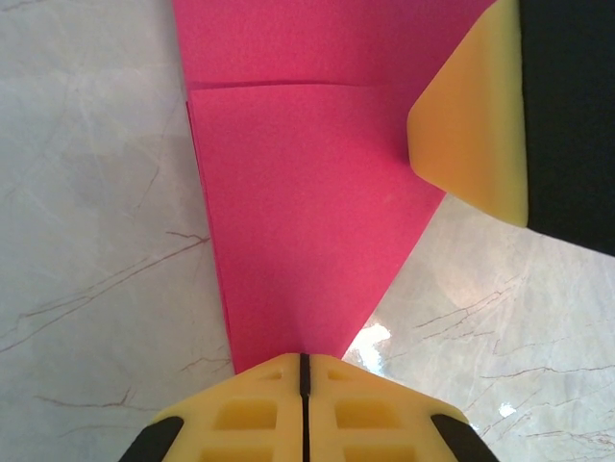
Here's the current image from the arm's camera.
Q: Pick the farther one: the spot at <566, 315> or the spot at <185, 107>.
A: the spot at <566, 315>
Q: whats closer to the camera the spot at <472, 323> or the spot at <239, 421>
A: the spot at <239, 421>
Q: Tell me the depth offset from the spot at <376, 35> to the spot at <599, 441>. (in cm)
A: 5.1 cm
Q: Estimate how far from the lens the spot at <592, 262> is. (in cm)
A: 12.8 cm
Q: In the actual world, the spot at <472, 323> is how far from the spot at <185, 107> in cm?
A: 9.9 cm
